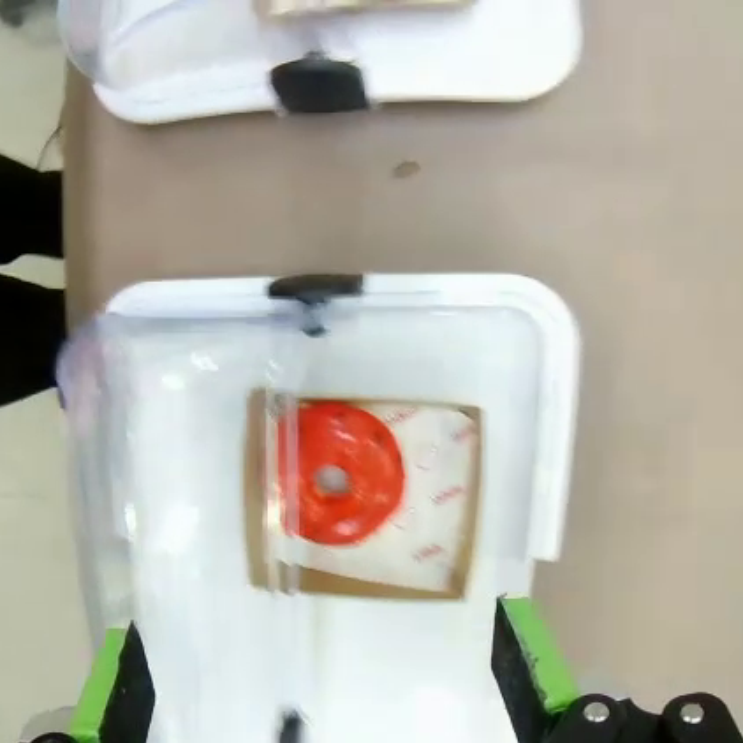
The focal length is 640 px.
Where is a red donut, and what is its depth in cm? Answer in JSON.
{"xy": [347, 483], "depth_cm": 38.8}
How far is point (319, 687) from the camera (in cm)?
46.3
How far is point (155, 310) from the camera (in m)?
0.40
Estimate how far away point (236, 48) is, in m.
0.35
